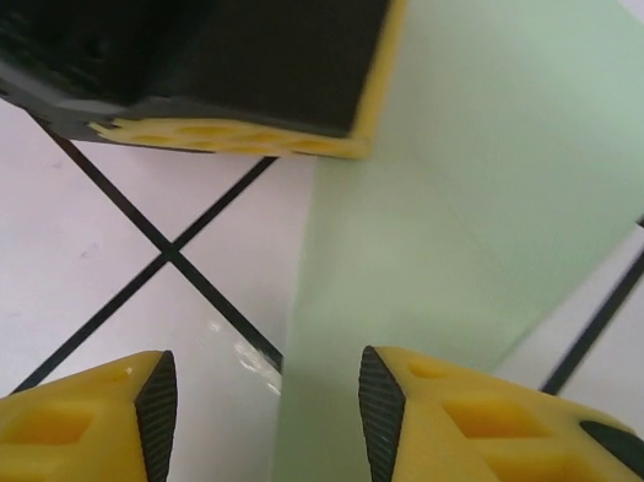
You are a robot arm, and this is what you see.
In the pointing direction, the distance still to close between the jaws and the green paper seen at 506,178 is 6.6 centimeters.
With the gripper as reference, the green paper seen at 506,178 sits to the right.
